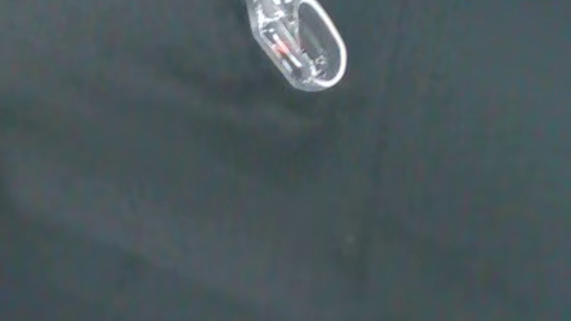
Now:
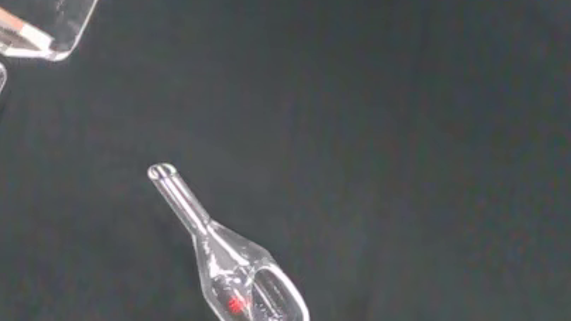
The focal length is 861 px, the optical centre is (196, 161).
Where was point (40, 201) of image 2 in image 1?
out of view
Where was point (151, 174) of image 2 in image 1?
out of view
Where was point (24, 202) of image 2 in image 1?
out of view
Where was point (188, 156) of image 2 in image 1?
out of view
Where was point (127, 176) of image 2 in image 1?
out of view
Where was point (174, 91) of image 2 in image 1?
out of view
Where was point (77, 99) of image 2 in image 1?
out of view
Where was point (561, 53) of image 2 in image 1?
out of view
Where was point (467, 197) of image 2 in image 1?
out of view
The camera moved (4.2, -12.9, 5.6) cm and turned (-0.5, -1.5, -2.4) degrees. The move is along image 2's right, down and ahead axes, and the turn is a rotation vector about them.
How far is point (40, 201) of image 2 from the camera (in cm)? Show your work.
In image 1: out of view, so can't triangulate
Estimated depth ≈ 37.6 cm
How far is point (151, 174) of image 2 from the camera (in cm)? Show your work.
In image 1: out of view, so can't triangulate
Estimated depth ≈ 40.3 cm
